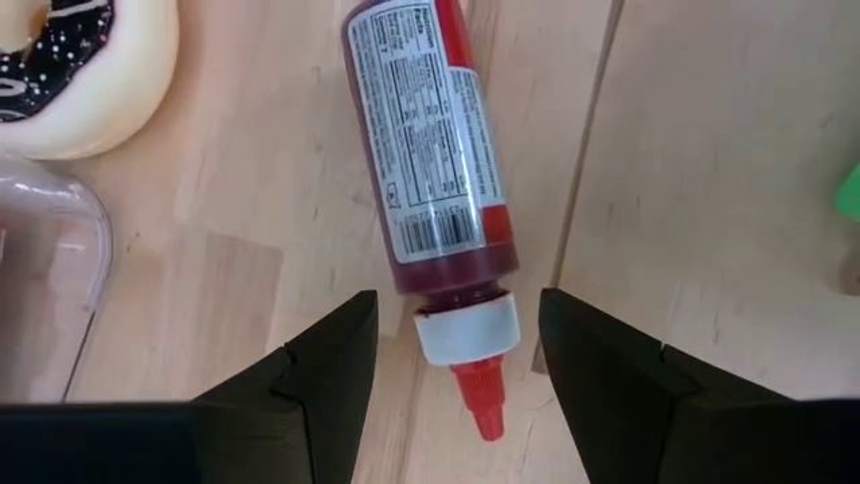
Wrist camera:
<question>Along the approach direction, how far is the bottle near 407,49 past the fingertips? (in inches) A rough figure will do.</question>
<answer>1 inch</answer>
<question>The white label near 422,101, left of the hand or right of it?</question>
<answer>Left</answer>
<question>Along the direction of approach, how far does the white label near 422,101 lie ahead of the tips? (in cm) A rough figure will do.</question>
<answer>2 centimetres</answer>
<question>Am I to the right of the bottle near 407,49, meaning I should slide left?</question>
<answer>Yes</answer>
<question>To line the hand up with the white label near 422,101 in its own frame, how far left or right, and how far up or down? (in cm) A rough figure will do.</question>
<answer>1 centimetre left, then 5 centimetres up</answer>
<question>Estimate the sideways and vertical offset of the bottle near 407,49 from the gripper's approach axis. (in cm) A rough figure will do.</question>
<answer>2 centimetres left; 6 centimetres up</answer>
